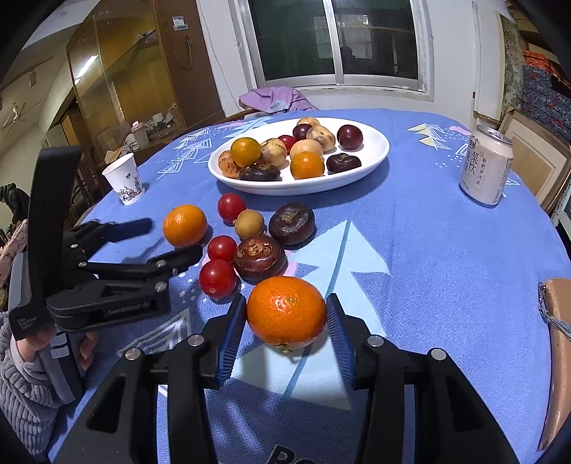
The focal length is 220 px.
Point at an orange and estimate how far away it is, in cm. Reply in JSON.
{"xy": [286, 308], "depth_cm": 10.5}
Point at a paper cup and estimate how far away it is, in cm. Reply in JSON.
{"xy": [121, 173], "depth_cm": 29.3}
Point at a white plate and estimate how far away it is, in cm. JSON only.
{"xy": [264, 132], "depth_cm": 36.9}
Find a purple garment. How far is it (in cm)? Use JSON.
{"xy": [276, 100], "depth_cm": 94.5}
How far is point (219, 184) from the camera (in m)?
0.303
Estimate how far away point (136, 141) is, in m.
1.040
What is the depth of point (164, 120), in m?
1.287
